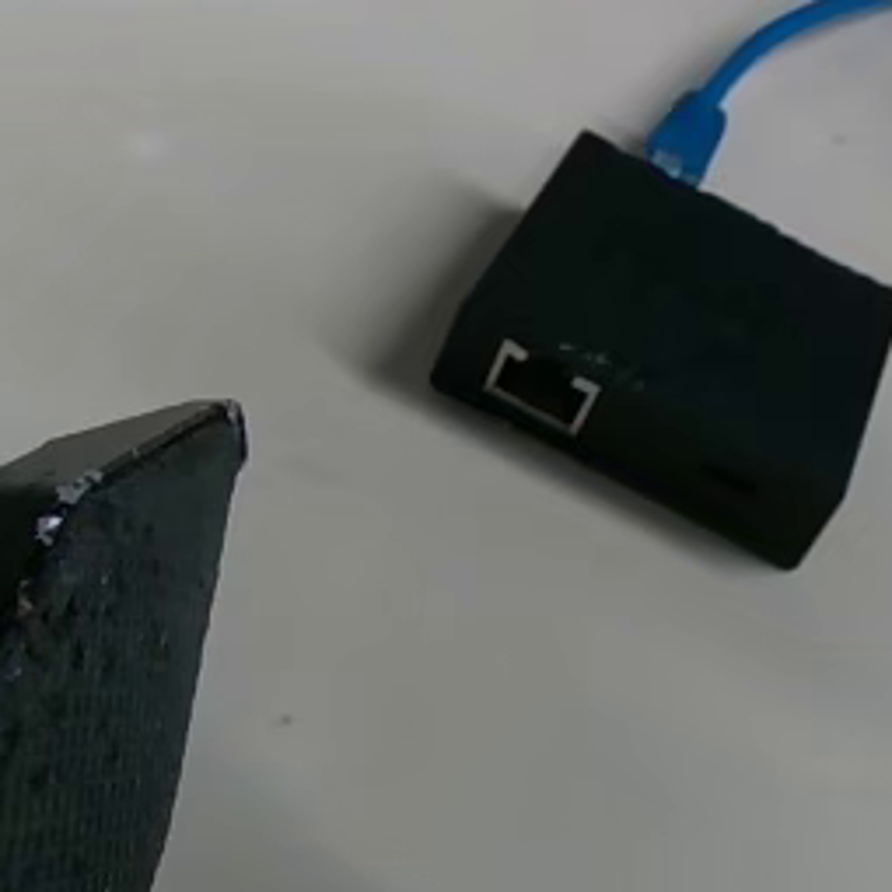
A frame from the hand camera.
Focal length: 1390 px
Quick check: width of the plain black box seen at (645, 327)?
~2.1 inches.

Depth to the port seen at (529, 386), please.
~7.0 inches.

how far away is the plain black box seen at (645, 327) from the camera in this shot
~7.2 inches.

